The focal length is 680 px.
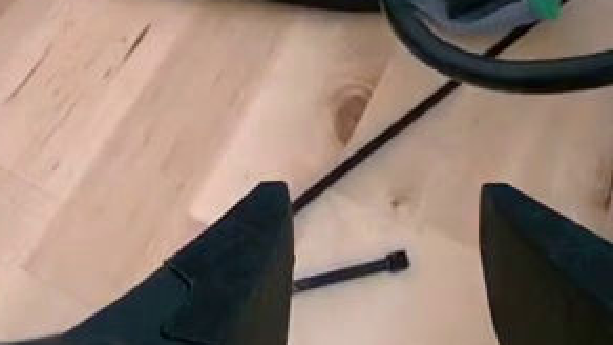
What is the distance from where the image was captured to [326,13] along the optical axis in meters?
0.311

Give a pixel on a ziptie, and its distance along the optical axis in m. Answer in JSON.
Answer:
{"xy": [355, 274], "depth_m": 0.275}

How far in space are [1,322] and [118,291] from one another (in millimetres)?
41

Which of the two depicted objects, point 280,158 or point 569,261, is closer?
point 569,261

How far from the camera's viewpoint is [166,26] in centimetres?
29.8

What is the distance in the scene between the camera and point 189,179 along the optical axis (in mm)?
279

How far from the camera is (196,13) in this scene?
0.302 metres

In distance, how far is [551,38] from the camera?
32.2cm

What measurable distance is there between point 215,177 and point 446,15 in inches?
5.02

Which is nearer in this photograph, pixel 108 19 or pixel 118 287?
pixel 118 287

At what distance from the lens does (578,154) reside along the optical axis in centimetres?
30.5

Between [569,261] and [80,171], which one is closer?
[569,261]

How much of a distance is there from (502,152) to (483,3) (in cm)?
6.8

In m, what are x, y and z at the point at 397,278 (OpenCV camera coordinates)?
(0.037, 0.042, 0.277)

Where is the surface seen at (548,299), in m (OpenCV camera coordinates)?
(0.029, 0.015, 0.082)

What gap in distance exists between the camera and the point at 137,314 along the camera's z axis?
2.62 inches

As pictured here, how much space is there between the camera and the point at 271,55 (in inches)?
11.84

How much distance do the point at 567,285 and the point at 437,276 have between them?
207mm
